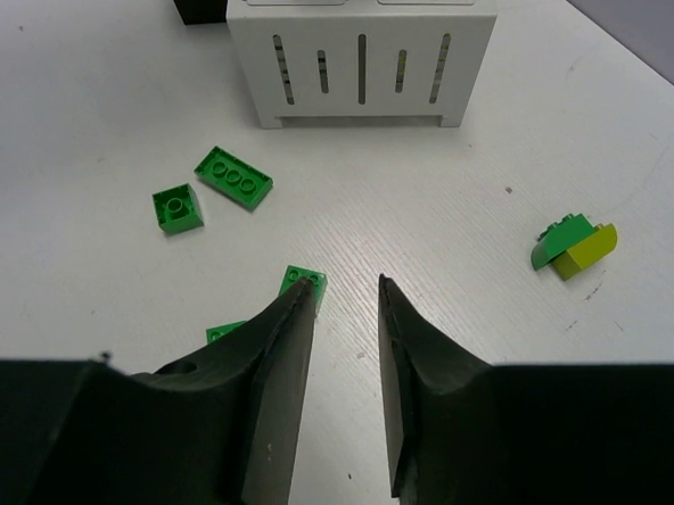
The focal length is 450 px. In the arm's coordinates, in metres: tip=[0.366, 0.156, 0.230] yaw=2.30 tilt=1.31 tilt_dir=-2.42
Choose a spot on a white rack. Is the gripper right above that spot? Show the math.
White rack: at (339, 38)
Going straight down, the gripper lands at: (348, 372)
Error right in the image ~ -0.011 m
Error up in the image ~ 0.219 m
Image right, in the arm's axes = (cos(yaw), sin(yaw)) = (cos(2.30), sin(2.30)) = (-0.666, 0.746)
Image up, in the arm's axes = (-sin(yaw), cos(yaw)) = (-0.746, -0.666)
Move = error right * image right + error up * image up = -0.011 * (-0.666, 0.746) + 0.219 * (-0.746, -0.666) = (-0.156, -0.154) m
Goal = tip + move = (0.366, 0.156) + (-0.156, -0.154) = (0.210, 0.002) m
Distance to move = sqrt((-0.156)**2 + (-0.154)**2) = 0.219 m
Lined up (within 0.02 m)? 0.219 >= 0.02, so no
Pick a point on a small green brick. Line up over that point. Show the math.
Small green brick: at (175, 204)
Going straight down, the gripper lands at: (348, 372)
Error right in the image ~ -0.150 m
Error up in the image ~ 0.134 m
Image right, in the arm's axes = (cos(yaw), sin(yaw)) = (cos(2.30), sin(2.30)) = (-0.666, 0.746)
Image up, in the arm's axes = (-sin(yaw), cos(yaw)) = (-0.746, -0.666)
Move = error right * image right + error up * image up = -0.150 * (-0.666, 0.746) + 0.134 * (-0.746, -0.666) = (0.000, -0.201) m
Goal = tip + move = (0.366, 0.156) + (0.000, -0.201) = (0.366, -0.045) m
Distance to move = sqrt(0.000**2 + (-0.201)**2) = 0.201 m
Lined up before the move (within 0.02 m)? 0.201 >= 0.02, so no
